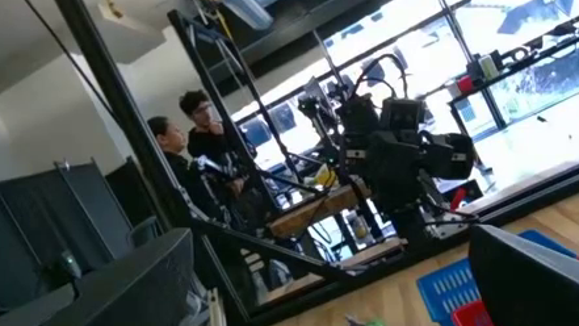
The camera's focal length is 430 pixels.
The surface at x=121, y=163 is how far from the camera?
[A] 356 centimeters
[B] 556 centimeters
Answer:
A
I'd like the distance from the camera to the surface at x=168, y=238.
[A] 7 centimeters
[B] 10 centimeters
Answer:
B
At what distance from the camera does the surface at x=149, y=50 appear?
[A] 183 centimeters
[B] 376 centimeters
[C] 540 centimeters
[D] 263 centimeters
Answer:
B
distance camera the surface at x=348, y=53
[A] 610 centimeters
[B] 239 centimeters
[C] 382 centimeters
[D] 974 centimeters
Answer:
C
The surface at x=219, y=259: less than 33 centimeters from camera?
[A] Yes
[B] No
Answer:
B
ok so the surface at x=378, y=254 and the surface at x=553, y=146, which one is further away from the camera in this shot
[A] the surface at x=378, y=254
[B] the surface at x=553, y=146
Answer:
B
